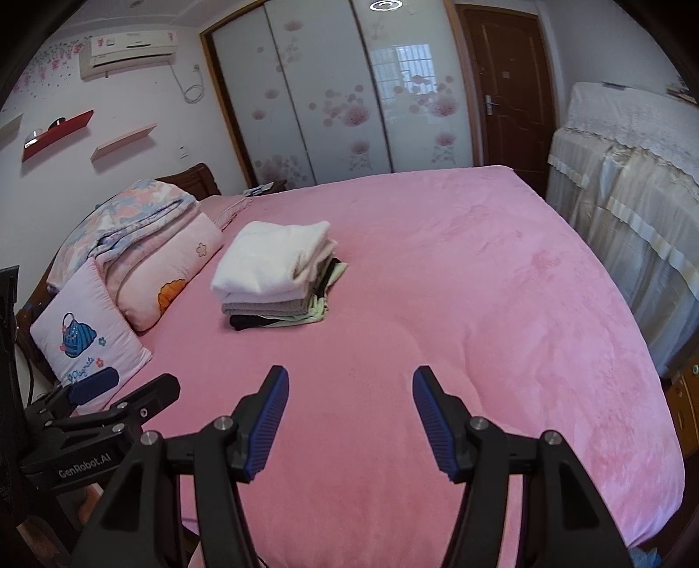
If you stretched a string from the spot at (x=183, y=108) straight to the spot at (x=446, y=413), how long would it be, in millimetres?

2421 mm

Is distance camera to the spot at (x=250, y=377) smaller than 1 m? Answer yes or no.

Yes

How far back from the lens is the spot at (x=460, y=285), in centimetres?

59.1 cm

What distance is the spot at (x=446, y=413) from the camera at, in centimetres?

8.9 cm

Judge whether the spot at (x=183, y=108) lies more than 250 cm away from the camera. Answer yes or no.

No

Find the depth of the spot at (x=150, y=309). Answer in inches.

29.5 in

